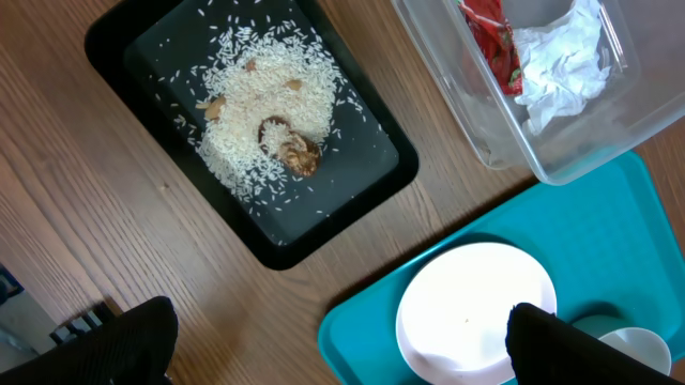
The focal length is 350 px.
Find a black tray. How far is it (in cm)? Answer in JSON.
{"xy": [365, 171], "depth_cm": 36.6}
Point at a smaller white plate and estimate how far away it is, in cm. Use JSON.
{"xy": [465, 292], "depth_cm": 40.2}
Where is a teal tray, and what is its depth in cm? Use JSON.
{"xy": [591, 226], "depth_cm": 40.1}
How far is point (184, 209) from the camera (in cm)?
35.9
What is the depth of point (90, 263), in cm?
36.3
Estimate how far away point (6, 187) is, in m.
0.340
